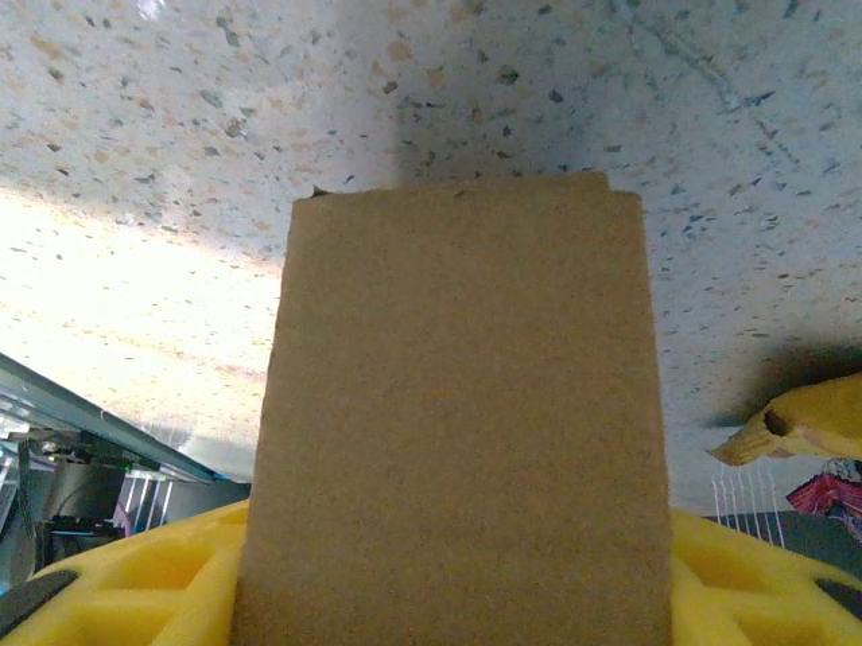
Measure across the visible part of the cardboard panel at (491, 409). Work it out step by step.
Physical span ~ 5.1 cm
Opposite edges: (263, 409), (660, 409)
Apparent span = 660 - 263 = 397 px
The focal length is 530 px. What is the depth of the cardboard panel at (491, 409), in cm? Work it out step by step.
Depth = focal length * physical span / apparent span = 530 * 5.1 / 397 = 6.8 cm
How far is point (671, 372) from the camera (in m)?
0.208
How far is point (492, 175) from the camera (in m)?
0.107
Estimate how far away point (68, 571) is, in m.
0.063
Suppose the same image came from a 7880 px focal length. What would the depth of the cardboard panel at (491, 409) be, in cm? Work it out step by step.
Depth = focal length * physical span / apparent span = 7880 * 5.1 / 397 = 101.2 cm
